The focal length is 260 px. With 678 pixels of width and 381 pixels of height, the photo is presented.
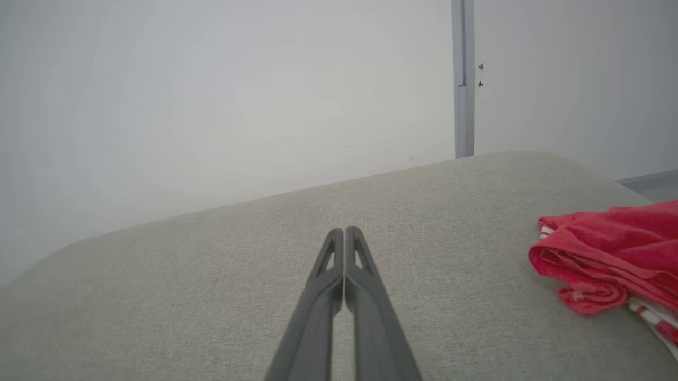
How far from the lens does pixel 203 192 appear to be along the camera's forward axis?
0.68 meters

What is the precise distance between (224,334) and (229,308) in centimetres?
2.8

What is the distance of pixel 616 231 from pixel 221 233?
0.43 m

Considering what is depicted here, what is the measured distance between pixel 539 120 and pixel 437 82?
1.002 ft

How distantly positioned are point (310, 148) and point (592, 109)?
73.0 cm

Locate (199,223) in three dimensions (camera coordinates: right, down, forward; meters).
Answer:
(-0.235, 0.055, 0.445)

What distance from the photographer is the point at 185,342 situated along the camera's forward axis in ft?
0.79

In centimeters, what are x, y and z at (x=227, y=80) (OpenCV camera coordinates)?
(-23.8, -24.2, 56.0)

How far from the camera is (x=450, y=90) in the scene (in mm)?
583

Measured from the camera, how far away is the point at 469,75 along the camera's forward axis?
581 millimetres

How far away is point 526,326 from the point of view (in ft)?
0.61

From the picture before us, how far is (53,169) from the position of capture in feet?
2.11

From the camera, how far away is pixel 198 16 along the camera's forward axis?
1.618 ft

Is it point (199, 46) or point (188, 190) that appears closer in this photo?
point (199, 46)

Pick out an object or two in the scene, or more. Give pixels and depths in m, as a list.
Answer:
- garment (608, 254): 0.155 m

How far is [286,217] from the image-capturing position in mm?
390

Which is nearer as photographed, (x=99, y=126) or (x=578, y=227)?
(x=578, y=227)

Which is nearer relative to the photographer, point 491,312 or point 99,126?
point 491,312
